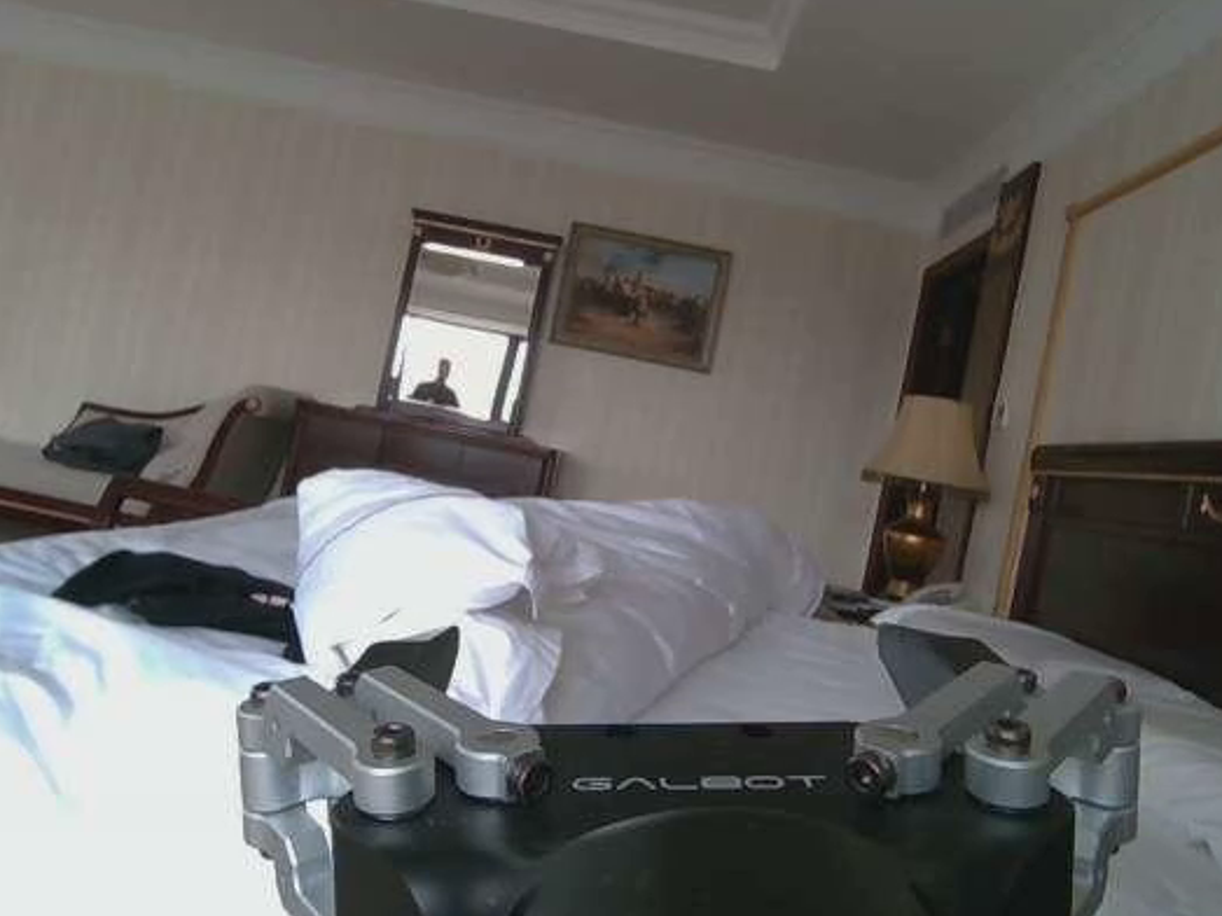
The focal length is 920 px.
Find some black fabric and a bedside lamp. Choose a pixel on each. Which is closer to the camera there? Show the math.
Black fabric: pixel (110, 445), depth ~ 394.0 cm
Bedside lamp: pixel (931, 445), depth ~ 310.6 cm
Comparison: 310.6 < 394.0
Closer to the camera: bedside lamp
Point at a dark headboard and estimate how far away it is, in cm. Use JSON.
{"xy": [1202, 561], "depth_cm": 192.5}
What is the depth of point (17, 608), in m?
0.956
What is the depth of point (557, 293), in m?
4.507
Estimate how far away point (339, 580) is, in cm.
98.4
